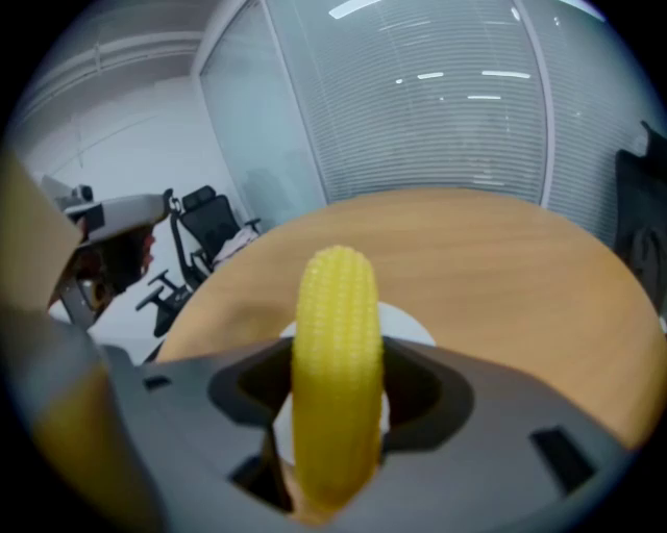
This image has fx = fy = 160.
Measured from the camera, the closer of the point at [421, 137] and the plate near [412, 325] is the plate near [412, 325].
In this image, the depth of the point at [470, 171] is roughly 45.2 cm.
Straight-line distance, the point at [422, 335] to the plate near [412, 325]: 1.3 cm.
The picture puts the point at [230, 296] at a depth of 25.6 cm.
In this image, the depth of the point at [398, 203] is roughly 47.0 cm.
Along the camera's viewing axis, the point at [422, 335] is 11.6 cm out.
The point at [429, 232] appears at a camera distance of 27.7 cm.
